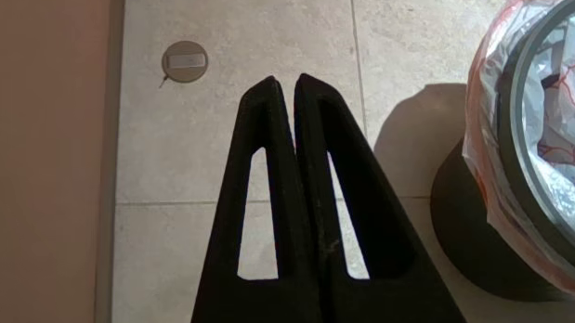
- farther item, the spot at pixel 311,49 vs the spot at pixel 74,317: the spot at pixel 311,49
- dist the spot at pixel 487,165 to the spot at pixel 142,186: 15 inches
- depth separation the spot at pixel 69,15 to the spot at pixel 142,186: 6 inches
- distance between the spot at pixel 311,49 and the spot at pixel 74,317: 17 inches
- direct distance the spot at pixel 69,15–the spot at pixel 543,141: 16 inches
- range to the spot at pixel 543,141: 19 inches
